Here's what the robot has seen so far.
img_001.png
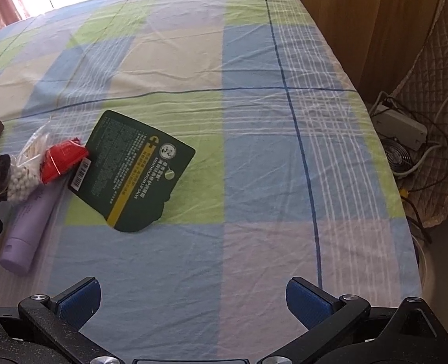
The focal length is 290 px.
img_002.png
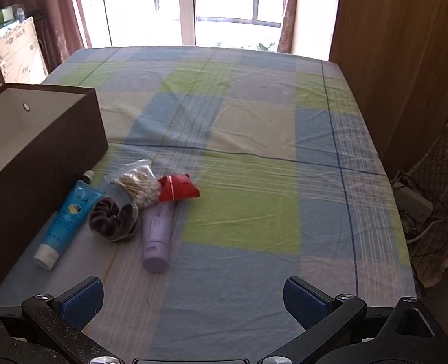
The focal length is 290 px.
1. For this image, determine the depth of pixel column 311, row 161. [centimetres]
About 46.8 centimeters
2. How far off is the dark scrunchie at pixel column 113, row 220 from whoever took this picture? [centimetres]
About 32.6 centimeters
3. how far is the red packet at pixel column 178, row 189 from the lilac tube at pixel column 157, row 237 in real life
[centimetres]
About 7.6 centimeters
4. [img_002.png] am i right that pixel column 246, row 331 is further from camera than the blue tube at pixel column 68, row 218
No
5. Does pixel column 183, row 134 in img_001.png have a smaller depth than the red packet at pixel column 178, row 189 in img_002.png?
Yes
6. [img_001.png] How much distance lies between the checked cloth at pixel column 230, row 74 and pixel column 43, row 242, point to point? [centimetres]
About 28.5 centimeters
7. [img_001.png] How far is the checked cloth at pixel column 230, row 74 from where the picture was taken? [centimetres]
About 35.2 centimeters
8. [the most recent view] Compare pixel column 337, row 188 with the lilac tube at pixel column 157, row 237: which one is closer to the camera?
The lilac tube at pixel column 157, row 237
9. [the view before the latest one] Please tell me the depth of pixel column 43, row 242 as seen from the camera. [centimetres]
About 23.1 centimeters
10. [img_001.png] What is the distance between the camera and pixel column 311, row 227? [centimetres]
About 23.1 centimeters
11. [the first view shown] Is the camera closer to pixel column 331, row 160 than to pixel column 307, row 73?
Yes
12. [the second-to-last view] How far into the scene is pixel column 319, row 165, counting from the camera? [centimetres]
About 26.7 centimeters
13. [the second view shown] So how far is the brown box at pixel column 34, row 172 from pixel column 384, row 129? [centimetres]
About 100.6 centimeters
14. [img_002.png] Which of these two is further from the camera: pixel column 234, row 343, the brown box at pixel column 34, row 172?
The brown box at pixel column 34, row 172
